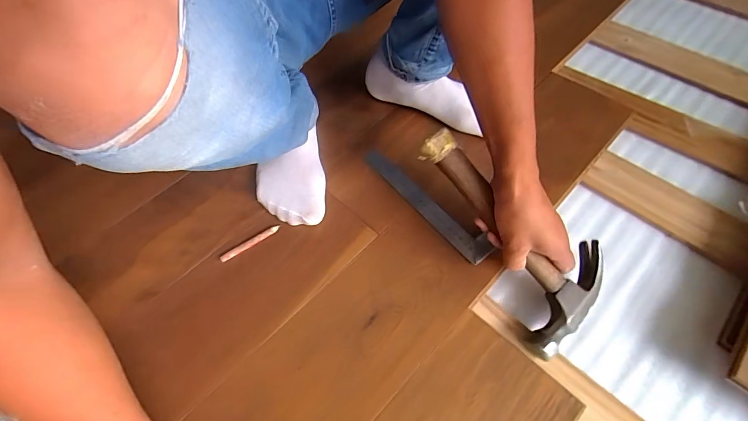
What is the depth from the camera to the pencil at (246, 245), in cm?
51.9
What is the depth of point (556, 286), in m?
0.424
